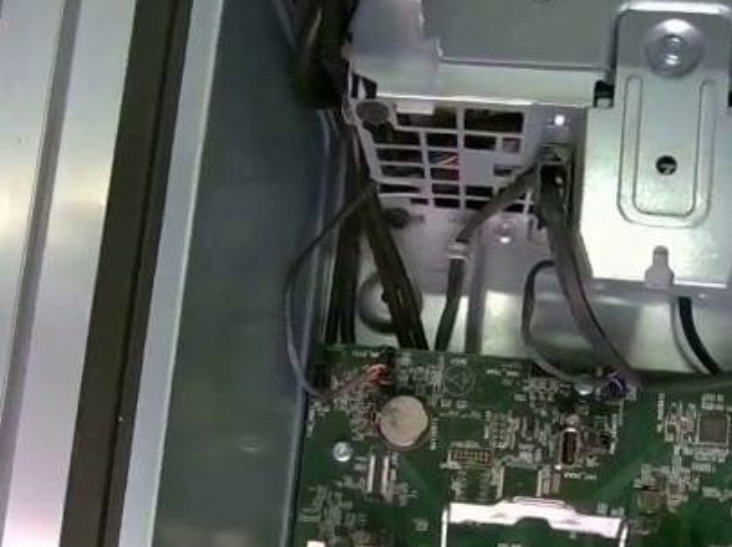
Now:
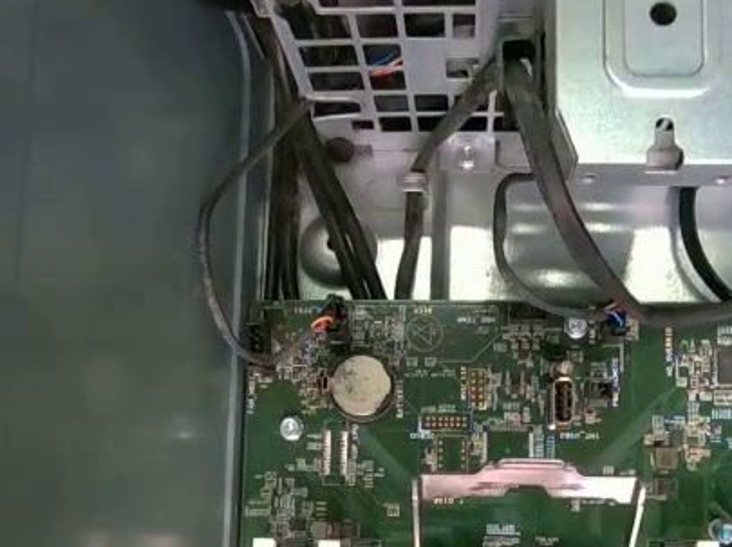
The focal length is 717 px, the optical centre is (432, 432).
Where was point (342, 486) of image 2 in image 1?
[381, 502]
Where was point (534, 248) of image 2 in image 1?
[554, 314]
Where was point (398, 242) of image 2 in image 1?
[440, 299]
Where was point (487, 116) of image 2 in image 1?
[523, 203]
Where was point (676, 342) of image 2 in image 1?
[667, 404]
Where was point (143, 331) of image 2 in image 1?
[244, 376]
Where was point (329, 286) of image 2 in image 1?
[380, 331]
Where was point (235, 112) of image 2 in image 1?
[316, 187]
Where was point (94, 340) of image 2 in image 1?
[217, 388]
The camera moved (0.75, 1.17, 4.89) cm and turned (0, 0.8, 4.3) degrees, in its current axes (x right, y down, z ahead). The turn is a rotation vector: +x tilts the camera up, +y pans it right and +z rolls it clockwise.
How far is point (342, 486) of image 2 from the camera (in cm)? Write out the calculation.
In image 1: (381, 502)
Lens distortion: small
Corrected for the turn = (381, 502) rotated by (0, -0.8, -4.3) degrees = (376, 506)
Parallax in x = 376 - 342 = 34 px
Pixels from centre = 376 - 432 = -56 px
Depth = (focal length * move right - pixels from centre * move ahead) / parallax = (717 * 0.75 - (-56) * 4.89) / 34 = (537.75 - (-273.84)) / 34 = 811.59 / 34 = 23.9 cm
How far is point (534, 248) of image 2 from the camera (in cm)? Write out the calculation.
In image 1: (554, 314)
Lens distortion: small
Corrected for the turn = (554, 314) rotated by (0, -0.8, -4.3) degrees = (535, 306)
Parallax in y = 306 - 248 = 58 px
Pixels from centre = 306 - 432 = -126 px
Depth = (focal length * move down - pixels from centre * move ahead) / parallax = (717 * 1.17 - (-126) * 4.89) / 58 = (838.89 - (-616.14)) / 58 = 1455.03 / 58 = 25.1 cm
